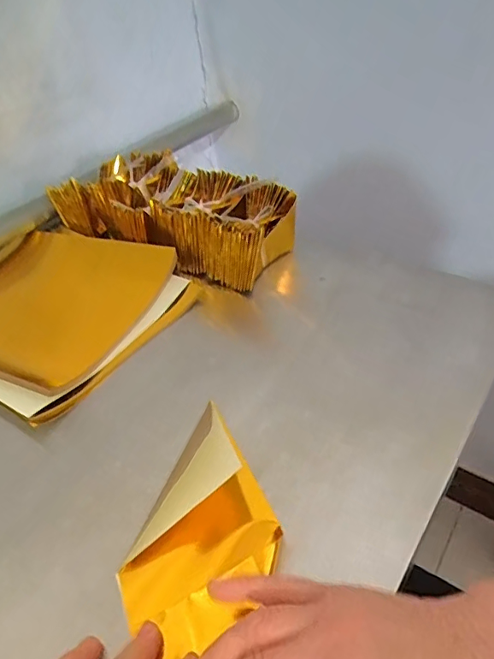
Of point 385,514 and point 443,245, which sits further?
point 443,245

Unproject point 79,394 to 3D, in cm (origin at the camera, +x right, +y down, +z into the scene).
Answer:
(-14.6, 5.6, 42.8)

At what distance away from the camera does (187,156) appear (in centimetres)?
91.8

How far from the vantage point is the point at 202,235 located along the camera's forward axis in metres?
0.506

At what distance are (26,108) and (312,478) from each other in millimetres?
567

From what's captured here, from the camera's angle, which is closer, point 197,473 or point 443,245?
point 197,473

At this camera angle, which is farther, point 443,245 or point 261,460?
point 443,245

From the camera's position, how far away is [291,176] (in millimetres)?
886

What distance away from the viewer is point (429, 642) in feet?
0.735

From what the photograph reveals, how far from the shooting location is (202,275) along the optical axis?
54.7 cm

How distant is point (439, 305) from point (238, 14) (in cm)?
50.1

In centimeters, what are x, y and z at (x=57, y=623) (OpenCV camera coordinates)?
(-11.5, 17.9, 30.0)

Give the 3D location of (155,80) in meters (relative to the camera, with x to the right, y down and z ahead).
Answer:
(-0.150, -0.406, 0.807)

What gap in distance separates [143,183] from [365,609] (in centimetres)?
51.6

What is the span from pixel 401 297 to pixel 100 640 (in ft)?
1.237

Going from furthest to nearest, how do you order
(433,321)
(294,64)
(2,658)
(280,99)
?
(280,99)
(294,64)
(433,321)
(2,658)

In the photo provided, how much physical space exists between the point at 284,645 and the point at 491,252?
2.252ft

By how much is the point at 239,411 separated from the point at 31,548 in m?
0.177

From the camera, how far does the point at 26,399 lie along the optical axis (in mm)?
416

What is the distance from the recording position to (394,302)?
0.487m

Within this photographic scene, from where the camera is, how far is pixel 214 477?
33.4cm

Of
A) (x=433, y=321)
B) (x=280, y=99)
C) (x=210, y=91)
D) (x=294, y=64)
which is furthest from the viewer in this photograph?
(x=210, y=91)

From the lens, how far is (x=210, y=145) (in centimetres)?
90.3
